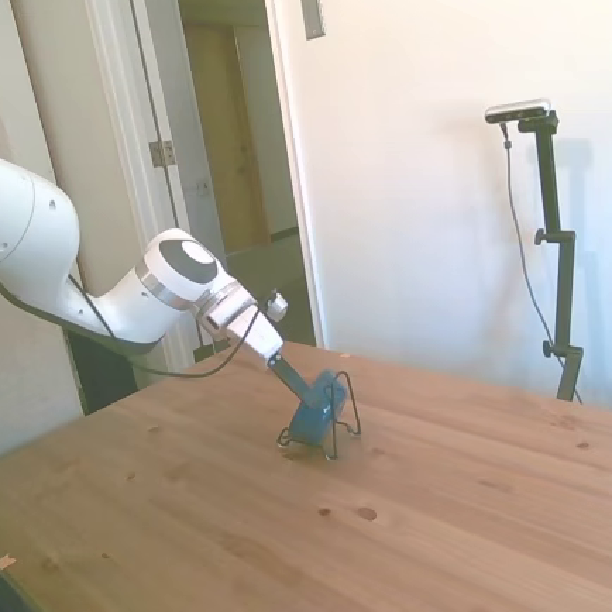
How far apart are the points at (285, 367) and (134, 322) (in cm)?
22.7
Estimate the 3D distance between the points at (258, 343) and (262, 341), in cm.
0.6
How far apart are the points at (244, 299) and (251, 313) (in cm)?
2.6
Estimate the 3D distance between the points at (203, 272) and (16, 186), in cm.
27.6
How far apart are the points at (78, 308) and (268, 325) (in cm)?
24.1
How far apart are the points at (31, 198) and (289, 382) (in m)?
0.438
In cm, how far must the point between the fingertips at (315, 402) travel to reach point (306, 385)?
3.1
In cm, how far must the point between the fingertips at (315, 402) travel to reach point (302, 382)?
3.8
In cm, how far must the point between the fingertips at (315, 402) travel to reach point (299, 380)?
4.4
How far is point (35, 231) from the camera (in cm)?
54.1
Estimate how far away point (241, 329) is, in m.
0.764
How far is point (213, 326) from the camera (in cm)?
81.5
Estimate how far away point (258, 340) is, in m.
0.759
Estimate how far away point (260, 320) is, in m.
0.769
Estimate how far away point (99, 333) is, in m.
0.725
